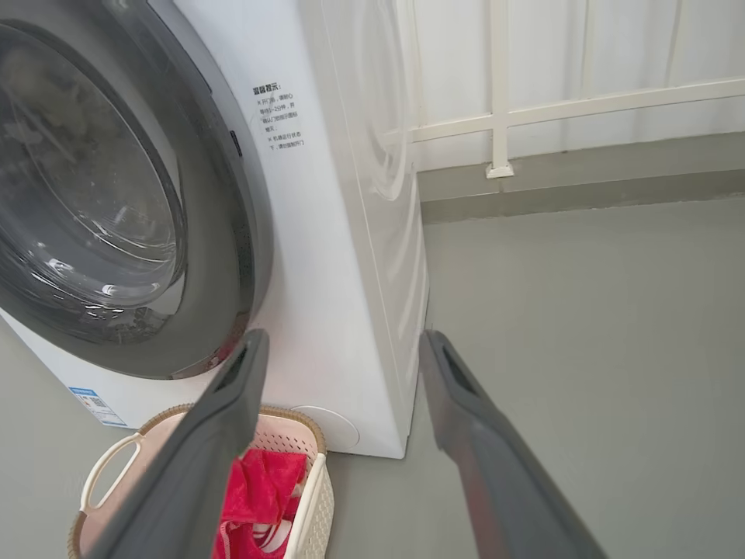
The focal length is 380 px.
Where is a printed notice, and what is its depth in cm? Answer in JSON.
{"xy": [275, 99], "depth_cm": 28.3}
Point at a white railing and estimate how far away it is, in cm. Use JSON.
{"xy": [744, 88], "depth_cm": 84.4}
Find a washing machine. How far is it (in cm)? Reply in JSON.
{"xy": [81, 181], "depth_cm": 43.2}
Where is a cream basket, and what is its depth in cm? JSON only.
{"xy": [289, 433], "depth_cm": 49.7}
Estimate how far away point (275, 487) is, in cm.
45.0
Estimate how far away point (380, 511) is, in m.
0.49
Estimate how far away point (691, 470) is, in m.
0.43
